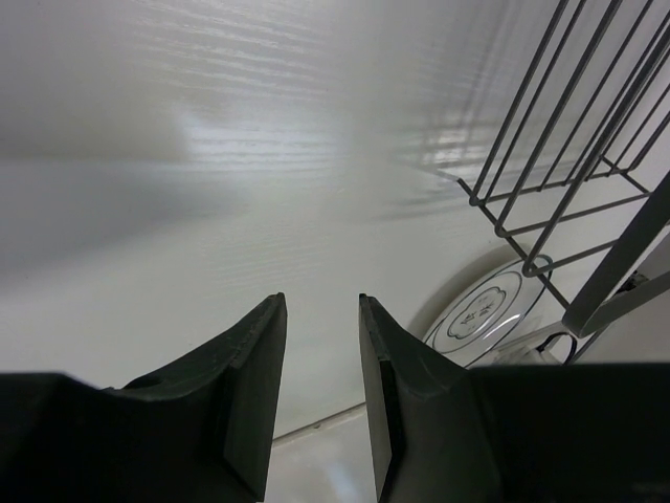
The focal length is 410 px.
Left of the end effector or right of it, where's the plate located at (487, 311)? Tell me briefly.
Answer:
Should be right.
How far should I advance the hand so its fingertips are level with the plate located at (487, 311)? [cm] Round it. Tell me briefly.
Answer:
Looks like 15 cm.
